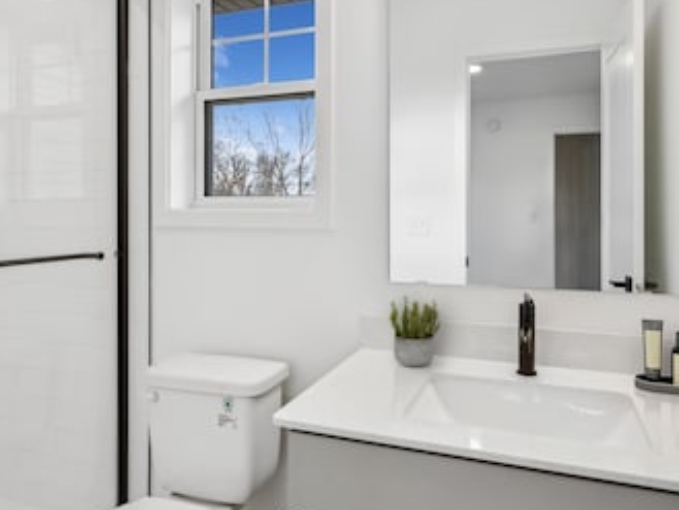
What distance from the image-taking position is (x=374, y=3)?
167 cm

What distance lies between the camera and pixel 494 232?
161 centimetres

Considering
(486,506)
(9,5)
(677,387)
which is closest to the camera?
(486,506)

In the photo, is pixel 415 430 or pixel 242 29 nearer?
pixel 415 430

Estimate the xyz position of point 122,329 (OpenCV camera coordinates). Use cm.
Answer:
(-76, 25, 206)

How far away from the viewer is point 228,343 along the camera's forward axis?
195 cm

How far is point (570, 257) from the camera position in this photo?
154 cm

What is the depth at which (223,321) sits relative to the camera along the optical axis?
1.95 m

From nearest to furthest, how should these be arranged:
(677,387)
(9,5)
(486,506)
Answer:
(486,506) < (677,387) < (9,5)

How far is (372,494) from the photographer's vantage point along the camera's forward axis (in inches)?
46.9

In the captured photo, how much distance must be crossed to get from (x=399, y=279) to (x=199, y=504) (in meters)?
0.84

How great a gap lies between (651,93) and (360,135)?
788 mm

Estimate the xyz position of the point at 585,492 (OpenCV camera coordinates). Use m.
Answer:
(0.42, 0.40, 1.03)

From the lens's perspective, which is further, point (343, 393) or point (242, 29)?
point (242, 29)

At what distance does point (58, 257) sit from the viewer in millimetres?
1919

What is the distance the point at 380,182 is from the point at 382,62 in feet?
1.18

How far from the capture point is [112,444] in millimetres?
2121

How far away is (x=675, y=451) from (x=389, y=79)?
1.15m

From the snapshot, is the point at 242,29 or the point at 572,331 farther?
the point at 242,29

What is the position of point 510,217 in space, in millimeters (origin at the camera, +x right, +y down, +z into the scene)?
(474, -110, 1593)

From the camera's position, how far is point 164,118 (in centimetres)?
198

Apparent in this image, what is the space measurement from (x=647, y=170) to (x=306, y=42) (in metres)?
1.15

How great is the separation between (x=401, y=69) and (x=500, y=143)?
1.19 ft
